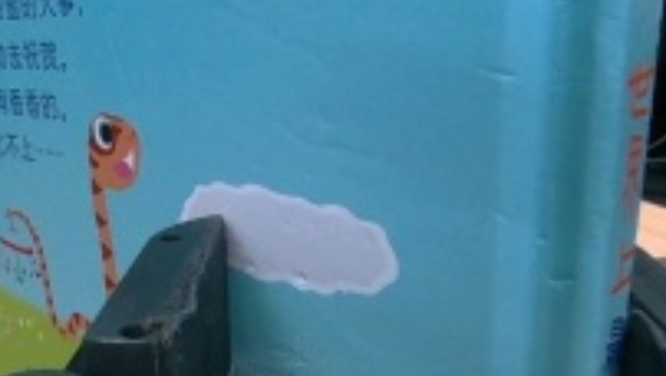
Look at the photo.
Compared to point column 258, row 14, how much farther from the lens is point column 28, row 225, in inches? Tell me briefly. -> by 2.4 inches
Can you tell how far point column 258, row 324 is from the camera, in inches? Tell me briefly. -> Looks like 3.7 inches.
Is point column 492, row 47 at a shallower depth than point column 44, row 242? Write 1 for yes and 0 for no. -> 1
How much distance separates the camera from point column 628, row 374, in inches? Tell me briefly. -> 3.1 inches.
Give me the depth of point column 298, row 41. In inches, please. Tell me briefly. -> Depth: 3.2 inches.
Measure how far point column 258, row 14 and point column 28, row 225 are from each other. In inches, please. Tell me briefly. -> Straight line: 3.4 inches.
